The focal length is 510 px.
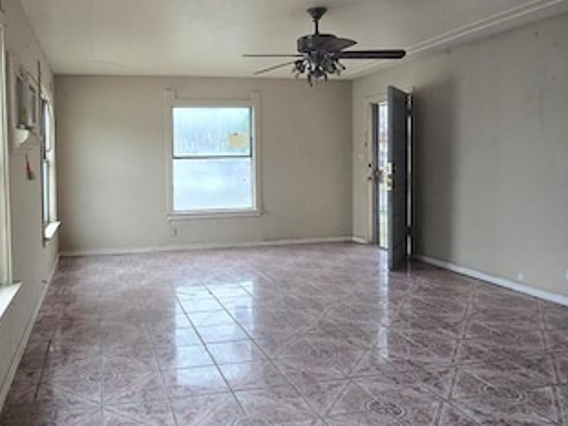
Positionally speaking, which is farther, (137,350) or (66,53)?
(66,53)

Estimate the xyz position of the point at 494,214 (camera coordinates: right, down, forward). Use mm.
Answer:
(1946, -6, 5342)

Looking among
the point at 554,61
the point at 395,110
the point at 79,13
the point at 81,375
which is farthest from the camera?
the point at 395,110

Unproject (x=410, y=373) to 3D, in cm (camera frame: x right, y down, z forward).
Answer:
(67, 90, 312)

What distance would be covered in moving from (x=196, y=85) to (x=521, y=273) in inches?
171

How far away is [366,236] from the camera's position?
755 cm

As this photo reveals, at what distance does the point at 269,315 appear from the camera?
4.15 meters

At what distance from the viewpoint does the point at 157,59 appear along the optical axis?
18.0 ft

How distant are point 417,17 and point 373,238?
363 centimetres

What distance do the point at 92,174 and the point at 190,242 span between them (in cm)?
165

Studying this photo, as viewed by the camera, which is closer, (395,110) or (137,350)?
(137,350)

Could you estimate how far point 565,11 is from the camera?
173 inches

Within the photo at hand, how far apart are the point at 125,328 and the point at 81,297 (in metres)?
1.04

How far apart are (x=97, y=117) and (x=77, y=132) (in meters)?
0.33

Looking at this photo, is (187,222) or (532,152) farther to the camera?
(187,222)

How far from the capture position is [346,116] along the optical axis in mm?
7625

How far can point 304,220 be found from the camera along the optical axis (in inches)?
299

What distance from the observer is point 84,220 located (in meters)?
6.39

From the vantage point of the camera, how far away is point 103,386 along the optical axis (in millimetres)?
2694

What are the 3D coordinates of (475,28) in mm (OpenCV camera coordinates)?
(1646, -1658, 4795)

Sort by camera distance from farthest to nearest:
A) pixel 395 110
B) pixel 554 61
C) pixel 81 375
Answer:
pixel 395 110, pixel 554 61, pixel 81 375

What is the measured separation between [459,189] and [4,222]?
462cm

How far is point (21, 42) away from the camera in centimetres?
324
